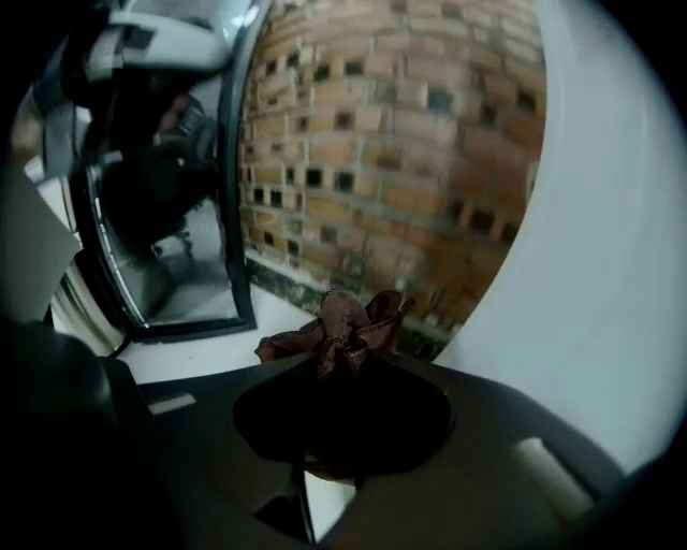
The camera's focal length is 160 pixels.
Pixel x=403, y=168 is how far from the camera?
25.0 centimetres
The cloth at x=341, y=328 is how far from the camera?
9.7 centimetres
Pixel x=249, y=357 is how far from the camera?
34.1 centimetres
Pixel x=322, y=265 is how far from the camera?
41.5 centimetres
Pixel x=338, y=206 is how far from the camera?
33.2 centimetres
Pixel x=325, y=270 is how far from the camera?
41.7 centimetres
